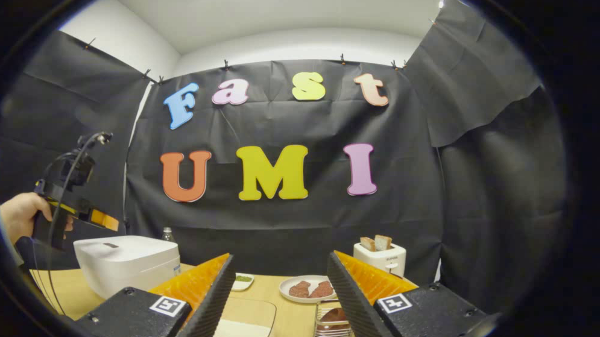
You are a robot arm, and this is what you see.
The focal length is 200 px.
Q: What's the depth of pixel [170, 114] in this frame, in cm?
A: 100.8 centimetres
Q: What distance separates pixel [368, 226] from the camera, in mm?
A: 885 millimetres
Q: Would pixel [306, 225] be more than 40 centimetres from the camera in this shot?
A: Yes
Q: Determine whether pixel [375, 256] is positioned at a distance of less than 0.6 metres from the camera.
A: Yes
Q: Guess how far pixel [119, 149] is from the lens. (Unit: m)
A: 0.785 metres
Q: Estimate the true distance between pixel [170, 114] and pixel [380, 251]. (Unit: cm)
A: 137.8 centimetres
